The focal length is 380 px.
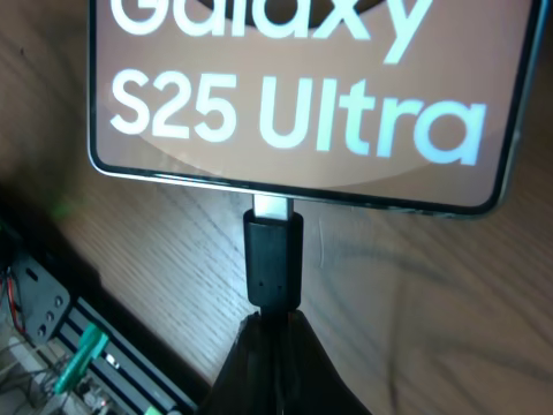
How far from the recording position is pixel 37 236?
0.349 m

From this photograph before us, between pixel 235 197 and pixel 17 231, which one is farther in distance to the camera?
pixel 17 231

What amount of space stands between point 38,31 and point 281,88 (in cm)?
35.2

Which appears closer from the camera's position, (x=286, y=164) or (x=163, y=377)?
(x=286, y=164)

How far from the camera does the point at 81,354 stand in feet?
1.064

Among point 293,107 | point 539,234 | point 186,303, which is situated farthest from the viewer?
point 186,303

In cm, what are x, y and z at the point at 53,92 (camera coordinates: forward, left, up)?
(32.0, 19.6, 10.1)

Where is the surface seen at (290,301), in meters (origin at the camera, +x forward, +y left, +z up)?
(0.083, -0.003, -0.021)

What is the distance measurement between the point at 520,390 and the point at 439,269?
0.098m

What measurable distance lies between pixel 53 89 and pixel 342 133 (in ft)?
1.122

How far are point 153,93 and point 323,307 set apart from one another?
241mm

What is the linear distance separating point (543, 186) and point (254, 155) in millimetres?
241

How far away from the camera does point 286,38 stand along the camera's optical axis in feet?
0.202

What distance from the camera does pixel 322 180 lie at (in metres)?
0.066

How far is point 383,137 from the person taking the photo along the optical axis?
6.2 cm

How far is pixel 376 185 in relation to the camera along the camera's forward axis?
0.064 meters

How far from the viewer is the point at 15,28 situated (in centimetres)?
32.1

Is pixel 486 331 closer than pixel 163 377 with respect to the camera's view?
Yes

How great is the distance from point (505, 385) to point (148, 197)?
0.299 m

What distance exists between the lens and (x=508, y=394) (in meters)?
0.260

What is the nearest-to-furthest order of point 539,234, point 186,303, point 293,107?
point 293,107 → point 539,234 → point 186,303

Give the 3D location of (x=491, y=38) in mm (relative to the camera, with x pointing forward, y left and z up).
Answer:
(57, -32, 25)

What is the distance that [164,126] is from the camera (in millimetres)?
72
